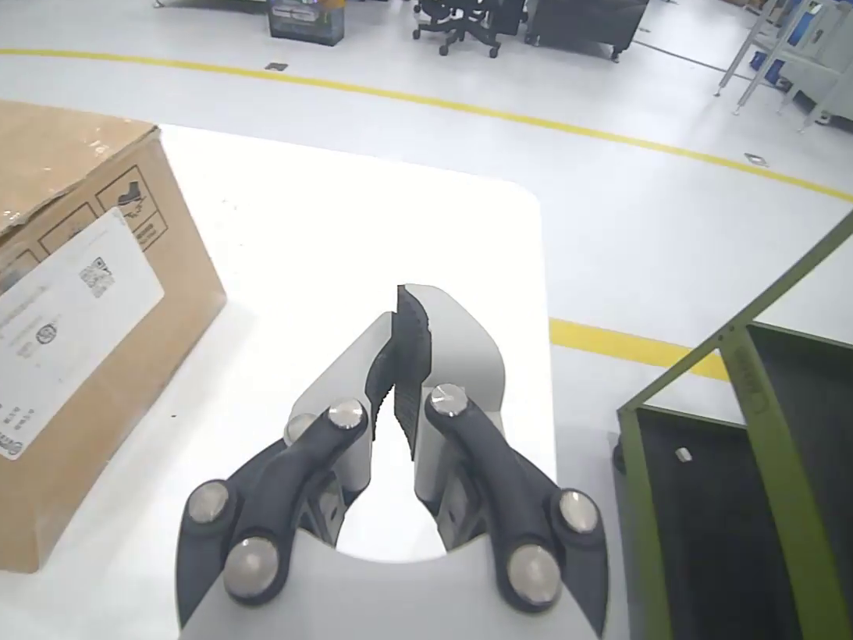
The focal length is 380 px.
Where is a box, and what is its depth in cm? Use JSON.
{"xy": [66, 278], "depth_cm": 19.6}
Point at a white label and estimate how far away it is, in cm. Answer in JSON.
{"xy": [7, 372], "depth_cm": 17.5}
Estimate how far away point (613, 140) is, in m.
2.005
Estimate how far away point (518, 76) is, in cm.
242.1
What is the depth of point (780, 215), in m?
1.745
